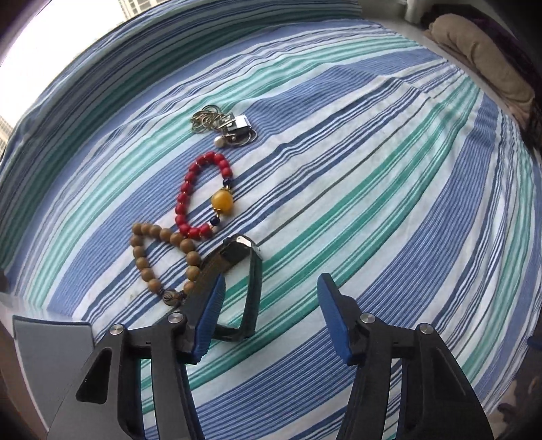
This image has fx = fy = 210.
[request] How far off is the spot at pixel <267, 379> from whoever took this picture (millimetres)?
[reply] 119 mm.
[request] Need the closer of the spot at pixel <340, 107> and the spot at pixel <351, 337> to the camera.
[reply] The spot at pixel <351, 337>.
[request] camera to the spot at pixel <234, 49> distance pls
Measure in millimetres.
[reply] 267 mm.
[request] How far off is the spot at pixel <403, 264> from the spot at pixel <340, 107> (millimetres)?
[reply] 171 mm.
[request] What's the distance from my viewpoint to the spot at pixel <165, 238> (millimetres)?
[reply] 156 mm.
